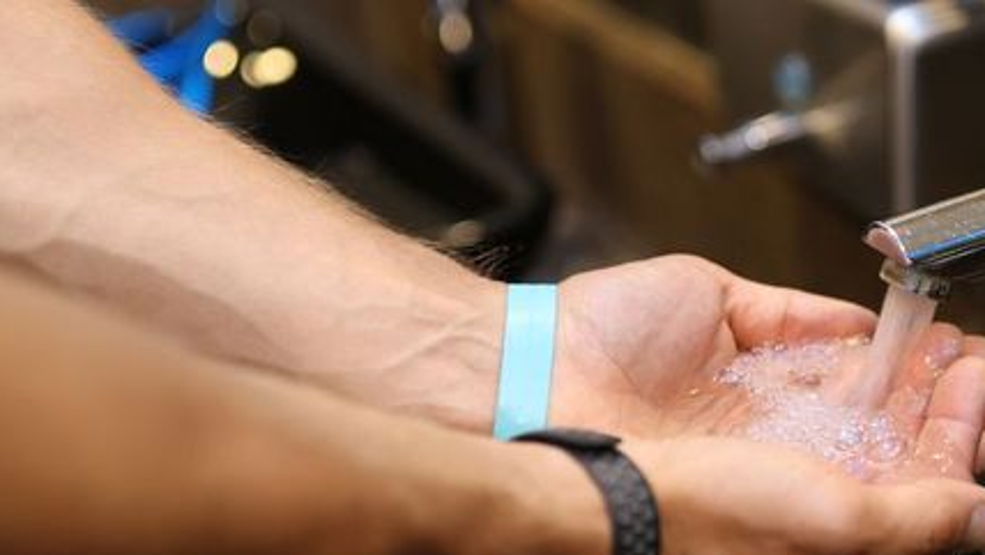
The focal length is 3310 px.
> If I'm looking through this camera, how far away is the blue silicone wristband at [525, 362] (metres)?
1.189
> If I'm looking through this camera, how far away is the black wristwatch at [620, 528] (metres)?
1.001
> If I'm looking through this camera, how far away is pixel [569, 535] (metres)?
0.991
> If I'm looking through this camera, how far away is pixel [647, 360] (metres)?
1.206
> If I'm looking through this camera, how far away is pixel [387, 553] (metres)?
0.938
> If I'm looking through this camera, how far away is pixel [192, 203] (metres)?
1.198
